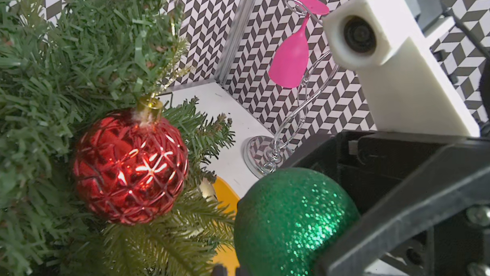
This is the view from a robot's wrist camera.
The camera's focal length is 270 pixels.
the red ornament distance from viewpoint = 11.3 cm
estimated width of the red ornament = 4.9 cm
